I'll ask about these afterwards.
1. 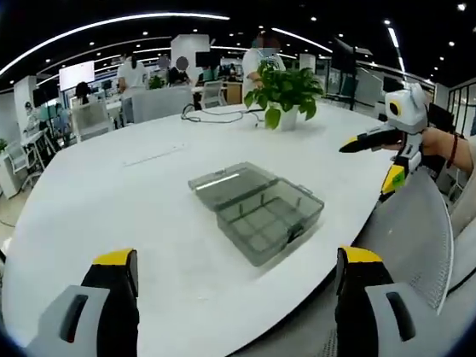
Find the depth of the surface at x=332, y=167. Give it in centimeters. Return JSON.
{"result_cm": 49.4}
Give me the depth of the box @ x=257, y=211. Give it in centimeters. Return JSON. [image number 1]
{"result_cm": 34.5}
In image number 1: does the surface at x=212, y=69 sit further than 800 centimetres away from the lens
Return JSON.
{"result": false}
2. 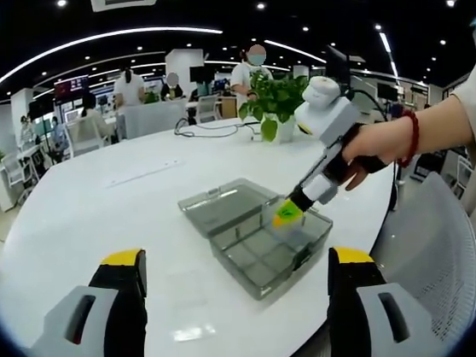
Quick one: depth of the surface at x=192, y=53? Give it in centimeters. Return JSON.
{"result_cm": 452.8}
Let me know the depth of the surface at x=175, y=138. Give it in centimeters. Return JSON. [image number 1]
{"result_cm": 69.7}
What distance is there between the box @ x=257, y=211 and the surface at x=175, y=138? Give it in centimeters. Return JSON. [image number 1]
{"result_cm": 51.2}
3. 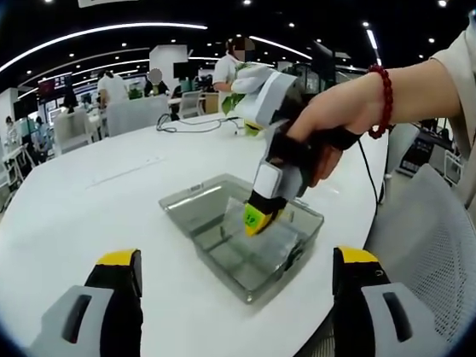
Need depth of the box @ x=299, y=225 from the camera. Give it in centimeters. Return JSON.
{"result_cm": 27.2}
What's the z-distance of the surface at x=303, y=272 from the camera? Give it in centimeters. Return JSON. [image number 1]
{"result_cm": 23.0}
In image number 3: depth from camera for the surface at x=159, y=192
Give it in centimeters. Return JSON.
{"result_cm": 37.6}
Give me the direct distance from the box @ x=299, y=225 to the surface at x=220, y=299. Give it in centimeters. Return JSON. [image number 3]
{"result_cm": 16.6}
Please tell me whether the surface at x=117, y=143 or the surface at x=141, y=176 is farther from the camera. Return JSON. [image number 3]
{"result": "surface at x=117, y=143"}
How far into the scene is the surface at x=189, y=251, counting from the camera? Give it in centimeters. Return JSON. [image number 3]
{"result_cm": 24.4}
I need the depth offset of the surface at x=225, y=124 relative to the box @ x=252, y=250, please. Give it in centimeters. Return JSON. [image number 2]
{"result_cm": 87.8}
